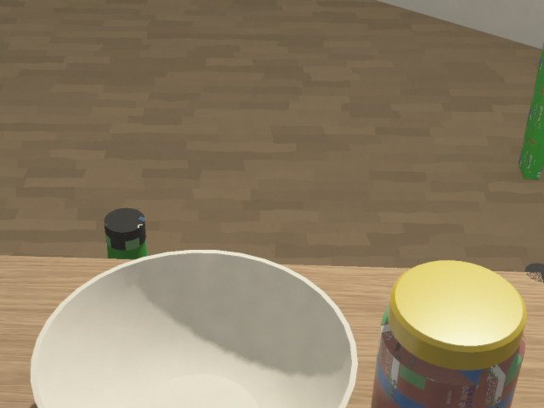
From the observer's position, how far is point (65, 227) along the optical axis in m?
2.294

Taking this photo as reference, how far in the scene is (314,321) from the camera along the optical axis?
540 millimetres

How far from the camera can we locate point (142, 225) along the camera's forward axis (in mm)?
703

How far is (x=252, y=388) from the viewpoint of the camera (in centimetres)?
54.7

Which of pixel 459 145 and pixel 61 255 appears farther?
pixel 459 145

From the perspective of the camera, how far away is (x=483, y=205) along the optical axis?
2403mm

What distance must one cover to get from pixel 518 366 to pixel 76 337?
24.2 centimetres

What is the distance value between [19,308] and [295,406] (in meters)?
0.195

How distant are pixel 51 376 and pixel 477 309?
225 millimetres

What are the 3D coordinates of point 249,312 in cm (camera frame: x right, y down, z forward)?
(-1.3, 6.4, 56.6)

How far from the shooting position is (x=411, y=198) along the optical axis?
2.420 meters

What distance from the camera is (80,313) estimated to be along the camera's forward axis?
0.535m

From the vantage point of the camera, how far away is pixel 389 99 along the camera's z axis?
9.259 feet

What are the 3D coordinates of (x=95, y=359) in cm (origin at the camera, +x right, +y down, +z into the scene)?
(-10.0, 8.8, 53.8)

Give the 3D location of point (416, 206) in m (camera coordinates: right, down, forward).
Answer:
(0.362, 0.007, 2.391)

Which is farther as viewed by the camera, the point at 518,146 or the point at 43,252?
the point at 518,146

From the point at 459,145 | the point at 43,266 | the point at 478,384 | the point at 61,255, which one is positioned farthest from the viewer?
the point at 459,145

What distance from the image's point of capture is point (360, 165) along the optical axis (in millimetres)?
2538

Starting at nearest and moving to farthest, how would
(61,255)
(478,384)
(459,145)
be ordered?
(478,384)
(61,255)
(459,145)

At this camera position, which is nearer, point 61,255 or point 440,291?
point 440,291

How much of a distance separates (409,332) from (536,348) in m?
0.198

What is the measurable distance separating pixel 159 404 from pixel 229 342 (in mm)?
57

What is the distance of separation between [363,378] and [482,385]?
0.149 metres
